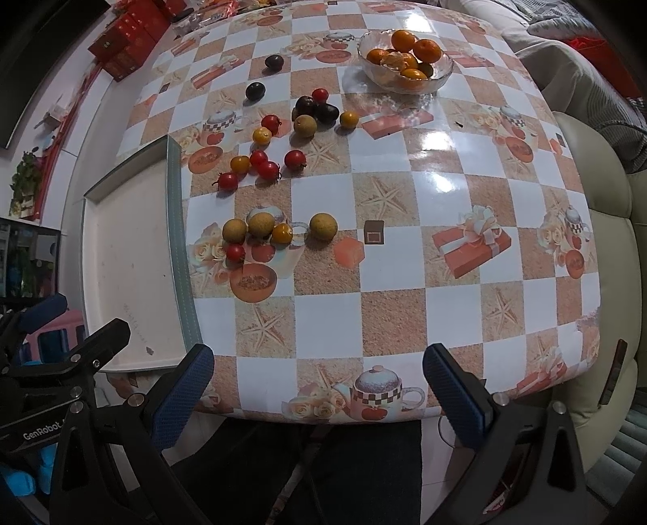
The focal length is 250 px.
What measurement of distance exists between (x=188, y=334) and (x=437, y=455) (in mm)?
1000

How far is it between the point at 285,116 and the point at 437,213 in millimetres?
213

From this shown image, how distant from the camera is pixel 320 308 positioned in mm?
242

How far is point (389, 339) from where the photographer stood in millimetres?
230

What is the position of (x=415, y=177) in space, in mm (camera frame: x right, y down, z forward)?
(105, -106, 237)

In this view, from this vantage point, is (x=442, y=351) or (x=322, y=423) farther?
(x=322, y=423)

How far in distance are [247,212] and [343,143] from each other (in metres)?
0.132

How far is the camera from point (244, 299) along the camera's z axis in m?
0.252

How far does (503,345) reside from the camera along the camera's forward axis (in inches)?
8.31

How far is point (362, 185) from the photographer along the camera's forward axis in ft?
0.799

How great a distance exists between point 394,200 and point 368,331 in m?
0.134

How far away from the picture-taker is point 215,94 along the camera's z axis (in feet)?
0.912

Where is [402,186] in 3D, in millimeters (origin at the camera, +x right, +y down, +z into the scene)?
(88, -95, 238)

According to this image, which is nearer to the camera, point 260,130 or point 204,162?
point 260,130

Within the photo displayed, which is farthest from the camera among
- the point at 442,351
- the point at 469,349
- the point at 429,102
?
the point at 429,102

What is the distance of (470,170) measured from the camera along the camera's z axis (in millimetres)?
229

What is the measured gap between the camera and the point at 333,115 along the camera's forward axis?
23.8 centimetres

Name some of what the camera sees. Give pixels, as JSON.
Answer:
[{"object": "beige sofa", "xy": [606, 210]}]
